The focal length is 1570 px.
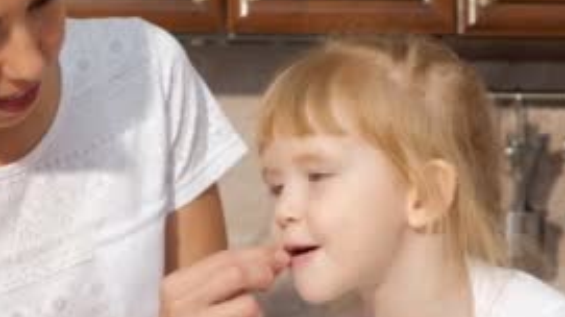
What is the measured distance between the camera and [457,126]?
1431 millimetres

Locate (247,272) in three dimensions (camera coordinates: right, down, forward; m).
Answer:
(-0.02, 0.08, 1.09)

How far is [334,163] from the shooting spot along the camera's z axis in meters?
1.35

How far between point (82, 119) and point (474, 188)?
360mm

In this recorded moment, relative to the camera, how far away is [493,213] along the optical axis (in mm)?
1477

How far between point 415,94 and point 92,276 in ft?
1.08

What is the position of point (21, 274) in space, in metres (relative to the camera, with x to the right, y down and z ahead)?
(-0.22, 0.10, 1.33)

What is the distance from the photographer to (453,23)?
2.49 meters

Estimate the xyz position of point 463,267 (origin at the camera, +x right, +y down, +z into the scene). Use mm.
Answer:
(166, 100, 1430)

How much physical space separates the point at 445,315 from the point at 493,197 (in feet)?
0.44

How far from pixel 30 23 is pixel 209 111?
0.98ft

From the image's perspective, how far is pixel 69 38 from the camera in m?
1.44

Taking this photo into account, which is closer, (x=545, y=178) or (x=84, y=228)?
(x=84, y=228)

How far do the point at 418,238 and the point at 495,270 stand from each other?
0.08 metres

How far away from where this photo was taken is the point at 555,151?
9.34 feet

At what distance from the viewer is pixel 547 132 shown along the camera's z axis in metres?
2.85

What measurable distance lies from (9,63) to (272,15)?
1292 mm

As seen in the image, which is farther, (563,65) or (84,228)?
(563,65)

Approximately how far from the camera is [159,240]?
137 cm

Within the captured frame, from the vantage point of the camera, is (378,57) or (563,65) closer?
(378,57)

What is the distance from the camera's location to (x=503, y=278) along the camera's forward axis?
1430 millimetres
